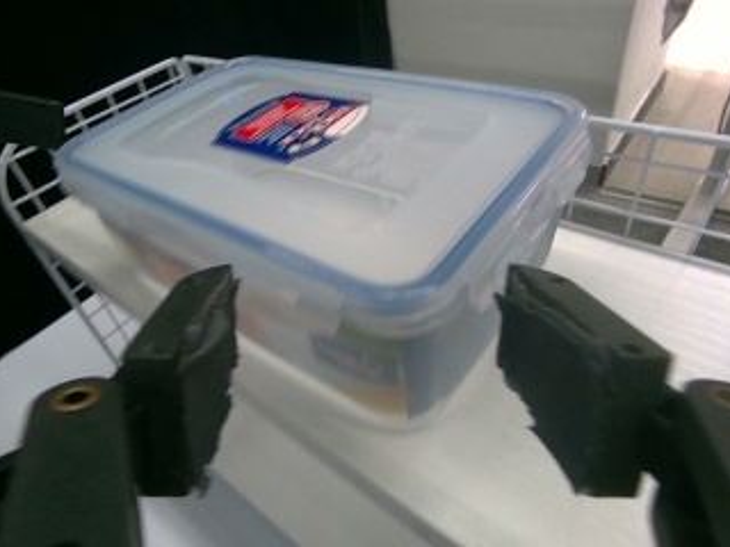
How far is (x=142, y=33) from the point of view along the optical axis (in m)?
1.119

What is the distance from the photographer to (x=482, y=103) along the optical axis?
0.191m

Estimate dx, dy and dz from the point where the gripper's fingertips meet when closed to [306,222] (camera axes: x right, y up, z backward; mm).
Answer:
(-18, 22, -36)

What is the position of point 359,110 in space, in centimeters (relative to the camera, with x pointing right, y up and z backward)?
(-0.3, 6.6, -19.9)

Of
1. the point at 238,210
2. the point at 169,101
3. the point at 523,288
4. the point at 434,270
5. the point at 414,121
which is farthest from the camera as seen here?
the point at 169,101

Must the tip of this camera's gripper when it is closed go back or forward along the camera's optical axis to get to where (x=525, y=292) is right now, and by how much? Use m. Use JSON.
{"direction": "back", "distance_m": 0.020}

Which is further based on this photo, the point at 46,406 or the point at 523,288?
the point at 523,288

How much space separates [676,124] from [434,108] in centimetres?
201.1

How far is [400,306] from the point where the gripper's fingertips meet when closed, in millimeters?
13

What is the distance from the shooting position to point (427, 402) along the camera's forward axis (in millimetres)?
162

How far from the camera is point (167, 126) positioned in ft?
0.703

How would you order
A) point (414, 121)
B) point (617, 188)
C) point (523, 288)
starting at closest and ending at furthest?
point (523, 288)
point (414, 121)
point (617, 188)

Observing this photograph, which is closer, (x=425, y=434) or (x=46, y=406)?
(x=46, y=406)

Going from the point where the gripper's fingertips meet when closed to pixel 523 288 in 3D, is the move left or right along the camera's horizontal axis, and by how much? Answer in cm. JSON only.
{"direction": "right", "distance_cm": 2.9}

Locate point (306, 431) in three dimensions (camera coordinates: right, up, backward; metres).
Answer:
(-0.020, -0.055, -0.170)

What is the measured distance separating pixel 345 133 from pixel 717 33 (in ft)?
8.838

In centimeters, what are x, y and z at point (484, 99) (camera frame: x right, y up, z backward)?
(4.6, 6.7, -19.4)

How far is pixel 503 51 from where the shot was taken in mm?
1548

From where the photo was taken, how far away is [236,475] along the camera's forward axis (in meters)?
0.360

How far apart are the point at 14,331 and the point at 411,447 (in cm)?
139.4

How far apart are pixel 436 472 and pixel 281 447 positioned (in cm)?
24.5

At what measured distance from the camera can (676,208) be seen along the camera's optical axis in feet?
4.969

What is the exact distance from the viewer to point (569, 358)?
0.257ft

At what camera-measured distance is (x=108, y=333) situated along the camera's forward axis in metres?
0.503

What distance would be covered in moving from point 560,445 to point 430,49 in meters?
1.759

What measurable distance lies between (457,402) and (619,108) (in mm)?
1656

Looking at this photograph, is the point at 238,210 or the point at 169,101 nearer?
the point at 238,210
